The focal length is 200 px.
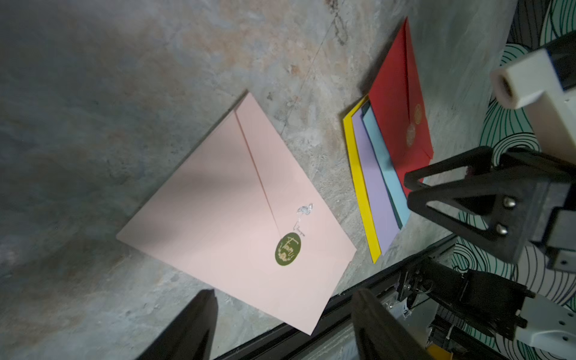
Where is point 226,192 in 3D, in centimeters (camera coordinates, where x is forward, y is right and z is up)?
(14.0, -4.0, -0.6)

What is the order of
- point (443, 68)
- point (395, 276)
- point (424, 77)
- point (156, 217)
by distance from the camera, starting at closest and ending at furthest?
point (156, 217) < point (424, 77) < point (443, 68) < point (395, 276)

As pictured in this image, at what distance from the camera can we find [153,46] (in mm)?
101

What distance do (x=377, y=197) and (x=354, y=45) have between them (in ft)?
0.562

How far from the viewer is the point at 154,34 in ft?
0.327

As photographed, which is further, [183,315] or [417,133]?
[417,133]

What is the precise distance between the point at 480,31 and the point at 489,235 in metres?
0.422

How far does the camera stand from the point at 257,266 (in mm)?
170

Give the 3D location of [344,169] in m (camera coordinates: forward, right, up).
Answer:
(0.215, 0.065, 0.014)

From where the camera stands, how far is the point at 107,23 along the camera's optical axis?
8.9cm

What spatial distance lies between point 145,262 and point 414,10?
0.347 metres

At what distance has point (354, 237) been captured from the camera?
0.256 m

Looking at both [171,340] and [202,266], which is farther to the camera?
[202,266]

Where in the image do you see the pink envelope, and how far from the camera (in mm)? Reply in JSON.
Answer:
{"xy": [237, 218], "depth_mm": 149}

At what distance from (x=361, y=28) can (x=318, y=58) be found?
0.063 m

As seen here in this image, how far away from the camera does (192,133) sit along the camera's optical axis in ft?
0.392

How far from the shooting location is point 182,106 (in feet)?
0.372

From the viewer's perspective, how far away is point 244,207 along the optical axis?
5.93 inches
